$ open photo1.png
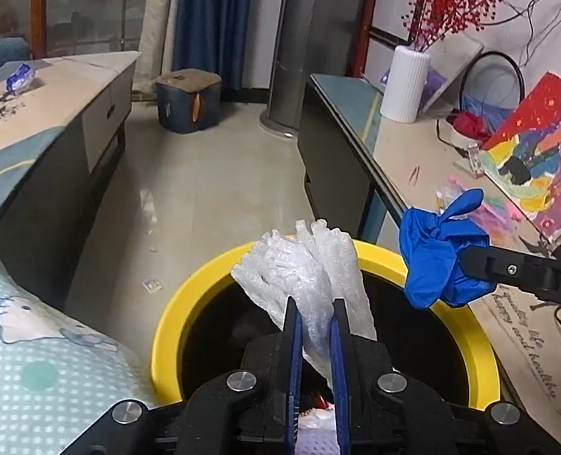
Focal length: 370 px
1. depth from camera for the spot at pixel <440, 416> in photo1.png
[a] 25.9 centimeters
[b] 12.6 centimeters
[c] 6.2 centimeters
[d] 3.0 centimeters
c
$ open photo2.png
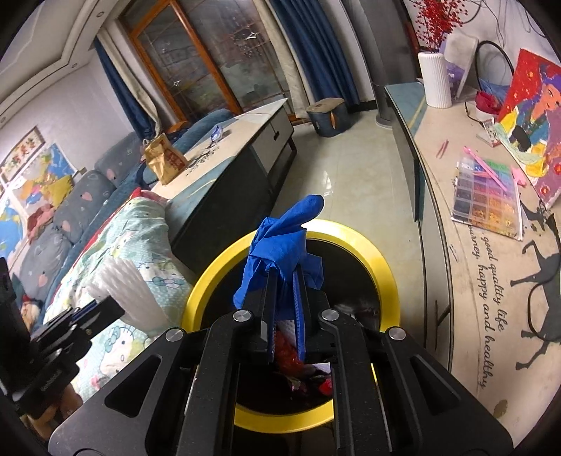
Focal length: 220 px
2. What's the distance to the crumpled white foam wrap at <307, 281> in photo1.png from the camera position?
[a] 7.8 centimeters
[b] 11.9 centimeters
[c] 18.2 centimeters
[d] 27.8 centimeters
b
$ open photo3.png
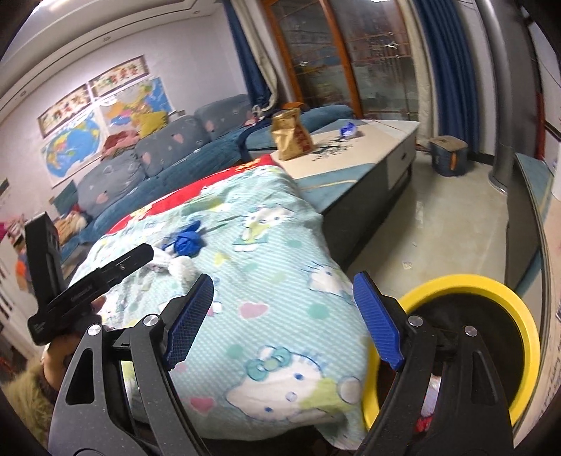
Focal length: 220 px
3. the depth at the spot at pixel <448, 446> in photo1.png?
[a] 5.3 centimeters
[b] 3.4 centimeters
a
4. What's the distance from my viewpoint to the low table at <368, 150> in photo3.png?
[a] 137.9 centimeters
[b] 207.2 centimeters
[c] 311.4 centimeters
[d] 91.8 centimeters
d
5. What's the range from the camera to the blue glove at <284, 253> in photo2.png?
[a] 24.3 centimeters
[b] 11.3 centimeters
b
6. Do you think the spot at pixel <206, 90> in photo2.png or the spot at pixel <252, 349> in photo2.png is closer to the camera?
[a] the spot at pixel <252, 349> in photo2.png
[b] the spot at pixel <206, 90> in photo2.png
a
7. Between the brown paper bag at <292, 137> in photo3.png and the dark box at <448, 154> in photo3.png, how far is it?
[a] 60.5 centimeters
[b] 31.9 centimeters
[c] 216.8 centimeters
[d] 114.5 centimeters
d
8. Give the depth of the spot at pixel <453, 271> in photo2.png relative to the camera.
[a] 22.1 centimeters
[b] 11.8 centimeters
a
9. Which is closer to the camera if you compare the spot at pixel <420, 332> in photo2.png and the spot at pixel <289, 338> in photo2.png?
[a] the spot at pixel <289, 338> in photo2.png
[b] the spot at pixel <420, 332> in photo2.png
a
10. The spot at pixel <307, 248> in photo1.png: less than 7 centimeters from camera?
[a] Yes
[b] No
b
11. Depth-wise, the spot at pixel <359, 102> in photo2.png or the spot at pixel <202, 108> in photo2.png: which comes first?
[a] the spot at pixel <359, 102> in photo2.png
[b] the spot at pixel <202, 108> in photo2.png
a
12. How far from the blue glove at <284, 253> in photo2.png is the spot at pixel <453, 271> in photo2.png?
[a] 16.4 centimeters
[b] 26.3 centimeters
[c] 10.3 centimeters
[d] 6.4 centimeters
b
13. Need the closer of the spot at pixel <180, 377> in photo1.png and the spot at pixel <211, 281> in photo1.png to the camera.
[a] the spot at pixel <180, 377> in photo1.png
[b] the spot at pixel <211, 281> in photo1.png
a
